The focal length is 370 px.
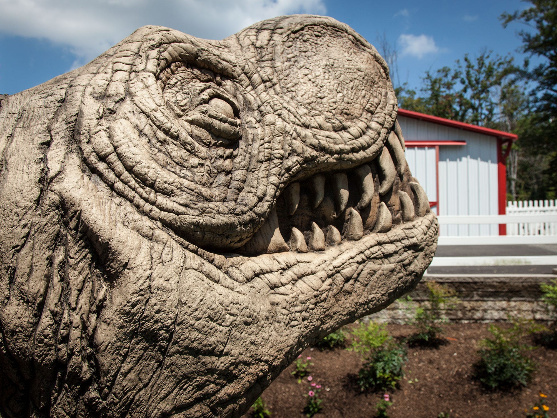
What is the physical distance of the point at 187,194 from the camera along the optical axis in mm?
955

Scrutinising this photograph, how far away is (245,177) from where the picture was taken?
1100mm

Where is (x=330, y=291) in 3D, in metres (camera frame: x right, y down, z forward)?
(0.17, 0.27, 1.23)

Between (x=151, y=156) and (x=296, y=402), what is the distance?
2.75 metres

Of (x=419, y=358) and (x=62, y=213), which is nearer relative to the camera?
(x=62, y=213)

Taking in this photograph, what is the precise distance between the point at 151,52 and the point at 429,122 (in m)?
9.44

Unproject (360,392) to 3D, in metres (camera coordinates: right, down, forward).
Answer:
(0.69, 1.55, 3.13)

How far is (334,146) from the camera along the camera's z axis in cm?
124

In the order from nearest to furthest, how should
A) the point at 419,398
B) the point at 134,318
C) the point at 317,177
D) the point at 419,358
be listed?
the point at 134,318 → the point at 317,177 → the point at 419,398 → the point at 419,358

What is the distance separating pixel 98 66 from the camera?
102 cm

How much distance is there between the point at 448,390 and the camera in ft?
10.3

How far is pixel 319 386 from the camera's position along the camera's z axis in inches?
123

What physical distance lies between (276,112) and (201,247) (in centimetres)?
49

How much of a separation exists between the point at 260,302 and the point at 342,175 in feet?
1.84

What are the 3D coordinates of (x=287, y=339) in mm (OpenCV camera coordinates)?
(26, 386, 1099)

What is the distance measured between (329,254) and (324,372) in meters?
2.57

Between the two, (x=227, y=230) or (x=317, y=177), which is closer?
(x=227, y=230)

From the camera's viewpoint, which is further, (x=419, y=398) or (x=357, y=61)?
(x=419, y=398)

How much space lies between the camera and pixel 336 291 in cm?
125

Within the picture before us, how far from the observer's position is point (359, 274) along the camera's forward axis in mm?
1309

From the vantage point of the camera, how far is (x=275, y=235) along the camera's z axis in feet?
4.03

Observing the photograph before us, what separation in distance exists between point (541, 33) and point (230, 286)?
825 inches

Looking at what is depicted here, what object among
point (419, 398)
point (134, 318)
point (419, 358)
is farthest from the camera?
point (419, 358)
